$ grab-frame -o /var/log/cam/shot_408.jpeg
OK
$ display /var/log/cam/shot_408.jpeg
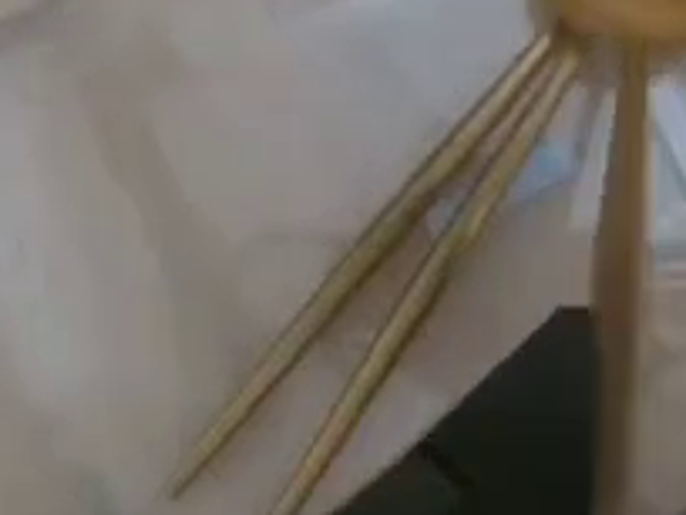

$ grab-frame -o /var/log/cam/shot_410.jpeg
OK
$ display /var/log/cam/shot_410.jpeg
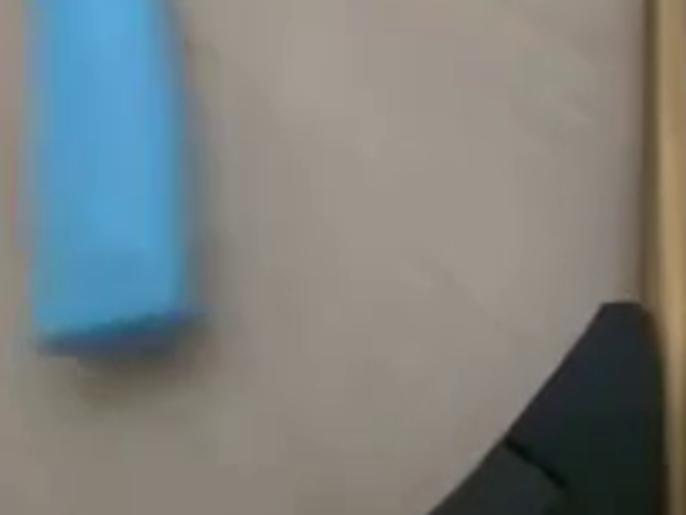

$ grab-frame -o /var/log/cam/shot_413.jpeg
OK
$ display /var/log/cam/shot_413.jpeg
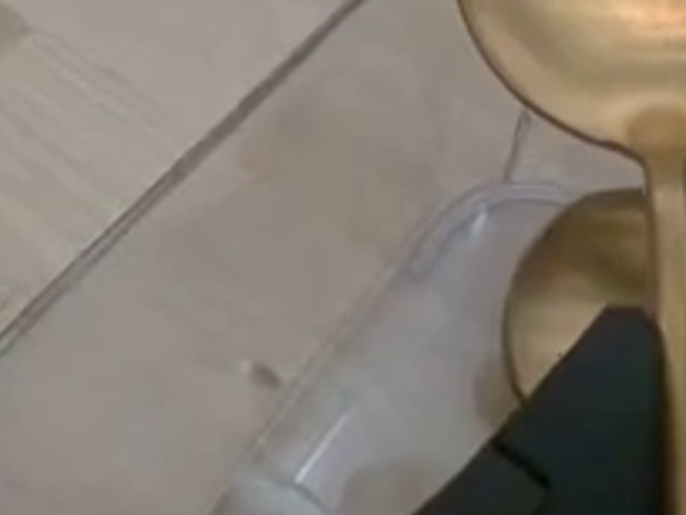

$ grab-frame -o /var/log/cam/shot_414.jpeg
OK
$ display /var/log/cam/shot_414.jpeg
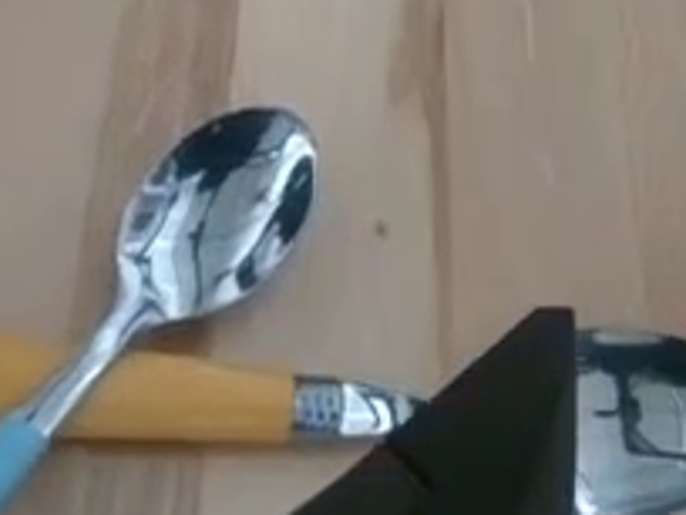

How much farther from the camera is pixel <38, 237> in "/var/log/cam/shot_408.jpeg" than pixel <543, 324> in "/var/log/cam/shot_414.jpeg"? 0.174 meters
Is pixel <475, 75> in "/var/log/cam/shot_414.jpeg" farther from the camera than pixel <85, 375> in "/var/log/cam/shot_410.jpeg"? Yep
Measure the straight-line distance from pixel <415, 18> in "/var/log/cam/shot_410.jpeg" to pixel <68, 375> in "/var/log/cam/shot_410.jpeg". 0.052 meters
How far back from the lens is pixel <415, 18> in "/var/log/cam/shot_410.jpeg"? 0.125 meters
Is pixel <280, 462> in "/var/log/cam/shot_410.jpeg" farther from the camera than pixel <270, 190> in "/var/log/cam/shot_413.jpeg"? Nope
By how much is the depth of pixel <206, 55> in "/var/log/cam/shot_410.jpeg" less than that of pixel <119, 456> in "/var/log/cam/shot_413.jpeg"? 0.085 meters
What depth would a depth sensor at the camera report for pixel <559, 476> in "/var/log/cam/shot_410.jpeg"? 0.069 meters
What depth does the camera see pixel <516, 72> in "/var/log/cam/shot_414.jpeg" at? 0.256 meters
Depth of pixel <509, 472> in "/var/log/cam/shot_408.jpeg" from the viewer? 0.071 meters
